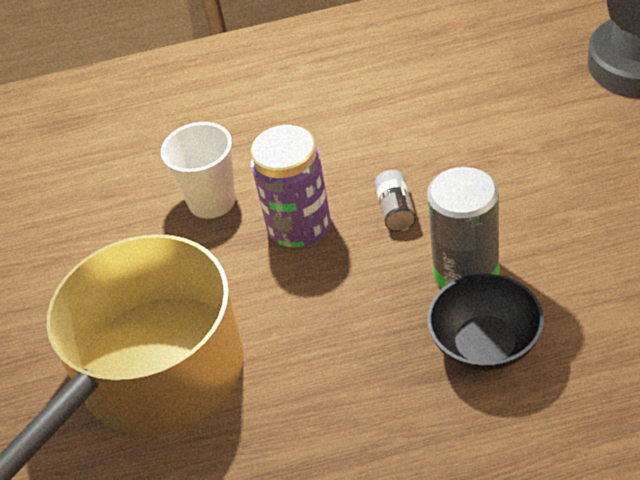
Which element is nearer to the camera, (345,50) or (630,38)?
(630,38)

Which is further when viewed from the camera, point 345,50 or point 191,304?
point 345,50

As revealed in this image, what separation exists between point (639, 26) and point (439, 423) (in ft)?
1.65

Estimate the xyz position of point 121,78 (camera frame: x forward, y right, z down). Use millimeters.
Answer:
(1367, -256, -208)

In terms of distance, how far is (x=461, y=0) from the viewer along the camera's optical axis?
138.6 centimetres

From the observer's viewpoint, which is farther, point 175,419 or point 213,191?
point 213,191

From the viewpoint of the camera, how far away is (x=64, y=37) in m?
2.81

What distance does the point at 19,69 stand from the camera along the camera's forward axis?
2736 millimetres

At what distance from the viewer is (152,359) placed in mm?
1049

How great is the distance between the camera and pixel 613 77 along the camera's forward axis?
1.21 meters

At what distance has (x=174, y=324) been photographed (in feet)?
3.53

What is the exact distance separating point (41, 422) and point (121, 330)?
0.659ft

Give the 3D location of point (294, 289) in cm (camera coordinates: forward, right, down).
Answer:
(109.1, -2.6, 5.1)

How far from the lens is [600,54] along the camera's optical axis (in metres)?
1.22

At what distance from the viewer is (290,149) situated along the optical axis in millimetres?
1058

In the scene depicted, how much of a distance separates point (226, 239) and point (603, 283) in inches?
15.65

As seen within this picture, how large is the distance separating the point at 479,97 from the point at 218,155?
0.32 meters
